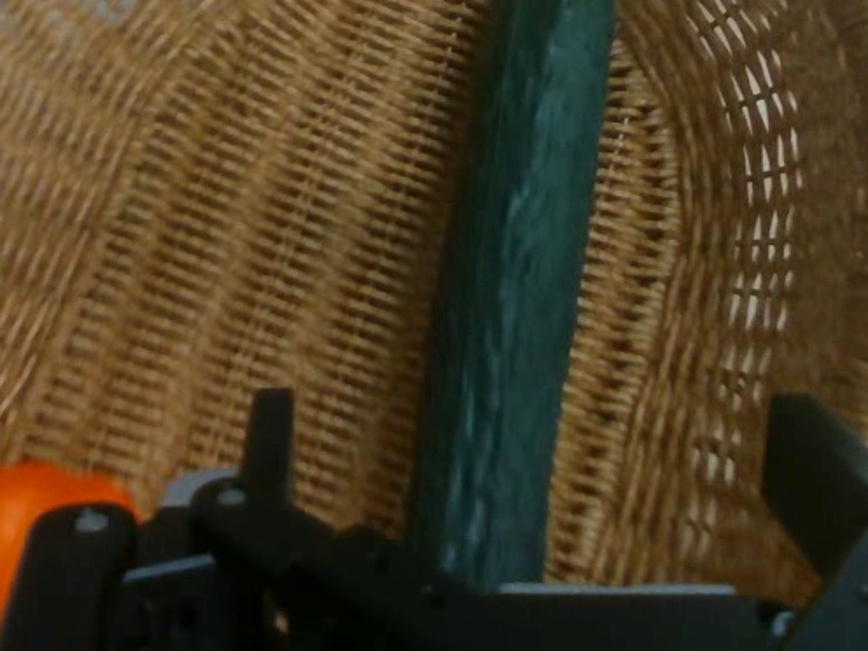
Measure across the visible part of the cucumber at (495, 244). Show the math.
Real size ≈ 3.7 cm
Edges: (447, 238), (584, 257)
Apparent size = √((584 − 447)² + (257 − 238)²) = 138 px
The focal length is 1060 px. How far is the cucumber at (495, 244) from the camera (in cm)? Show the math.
Depth = focal length × real size ÷ apparent size = 1060 × 3.7 ÷ 138 = 28.4 cm
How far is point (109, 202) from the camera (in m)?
0.339
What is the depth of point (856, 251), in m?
0.260
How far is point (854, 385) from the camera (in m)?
0.242
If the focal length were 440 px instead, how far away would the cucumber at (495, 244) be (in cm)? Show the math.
Depth = focal length × real size ÷ apparent size = 440 × 3.7 ÷ 138 = 11.8 cm
